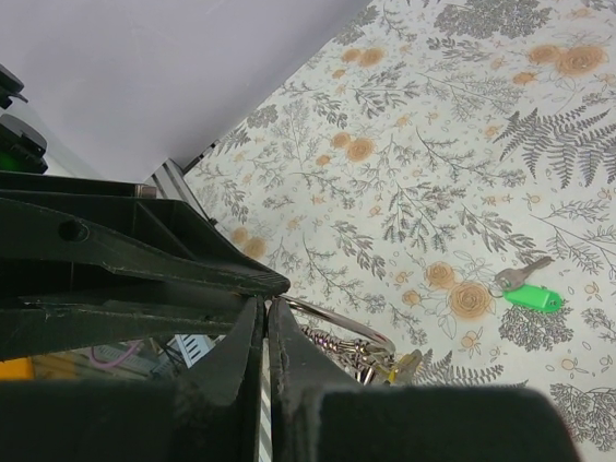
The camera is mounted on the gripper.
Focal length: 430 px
Based on this photo, does the green tag appear right of the end effector?
yes
Should the silver key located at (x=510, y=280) go left or right if it is to be horizontally centred in this photo?
left
Along the gripper's pointing axis, does a displacement of 25cm bring the fingertips beyond the plane level with the green tag?
yes
